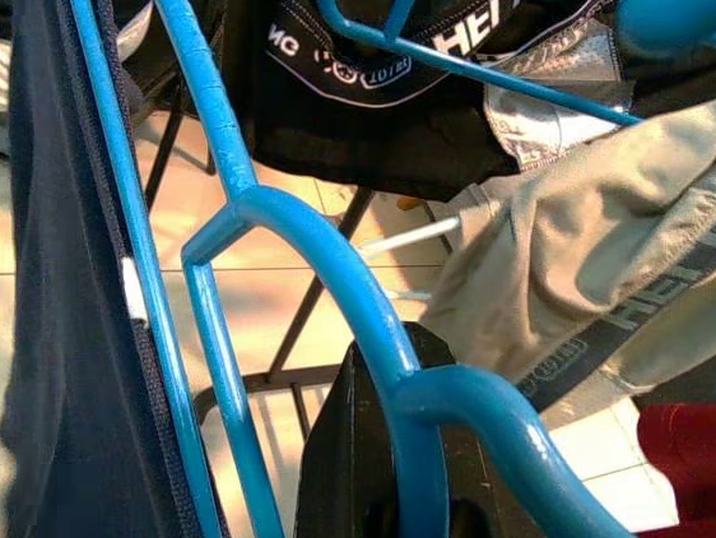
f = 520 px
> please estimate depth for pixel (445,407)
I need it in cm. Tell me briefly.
Roughly 5.7 centimeters from the viewpoint.
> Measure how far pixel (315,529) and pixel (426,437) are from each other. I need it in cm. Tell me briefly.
Estimated: 1.8 centimeters.
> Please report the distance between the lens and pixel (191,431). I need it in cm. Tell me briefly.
Approximately 11.2 centimeters.
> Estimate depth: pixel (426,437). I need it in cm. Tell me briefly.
It's roughly 6.2 centimeters from the lens.
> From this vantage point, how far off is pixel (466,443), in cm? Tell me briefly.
Maybe 6.8 centimeters.
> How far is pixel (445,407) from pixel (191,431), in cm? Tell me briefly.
About 7.5 centimeters apart.
